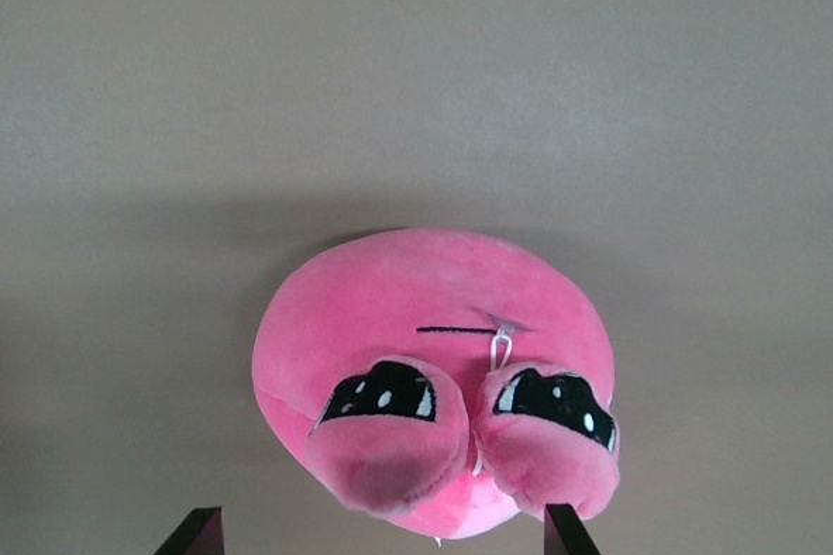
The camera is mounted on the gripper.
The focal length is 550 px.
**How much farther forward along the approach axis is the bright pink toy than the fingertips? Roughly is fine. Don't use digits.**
five centimetres

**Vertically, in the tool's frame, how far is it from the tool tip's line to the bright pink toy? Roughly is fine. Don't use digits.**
up: three centimetres

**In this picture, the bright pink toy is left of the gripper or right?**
right

